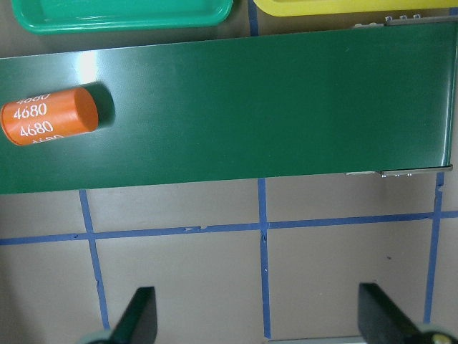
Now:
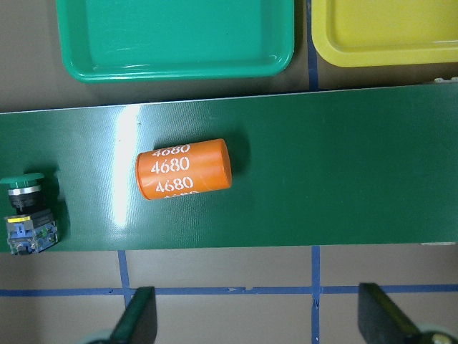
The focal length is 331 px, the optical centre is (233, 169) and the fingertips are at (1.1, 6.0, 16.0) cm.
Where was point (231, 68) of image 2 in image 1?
[176, 18]
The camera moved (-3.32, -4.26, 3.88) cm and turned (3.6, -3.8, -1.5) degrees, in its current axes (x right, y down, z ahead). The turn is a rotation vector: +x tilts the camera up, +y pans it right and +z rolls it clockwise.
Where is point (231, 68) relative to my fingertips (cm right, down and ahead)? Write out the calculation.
Same point in image 1: (176, 18)
Lens distortion: small
With the camera's turn undone = (176, 18) rotated by (-3.6, 3.8, 1.5) degrees = (203, 43)
Shift in x = 203 - 231 = -28 px
Pixels from centre = 203 - 233 = -30 px
Depth = (focal length * move right - pixels from centre * move ahead) / shift = (331 * (-3.32) - (-30) * 3.88) / (-28) = (-1098.92 - (-116.4)) / (-28) = -982.52 / (-28) = 35.1 cm
Right of the camera = (x - centre x) * depth / focal length = (231 - 233) * 35.1 / 331 = -0.2 cm
Down from the camera = (y - centre y) * depth / focal length = (68 - 169) * 35.1 / 331 = -10.7 cm
Offset = (right, down, depth) - fingertips = (-0.2, -10.7, 35.1) - (1.1, 6.0, 16.0) = (-1.3, -16.7, 19.1) cm
Between the fingers? no
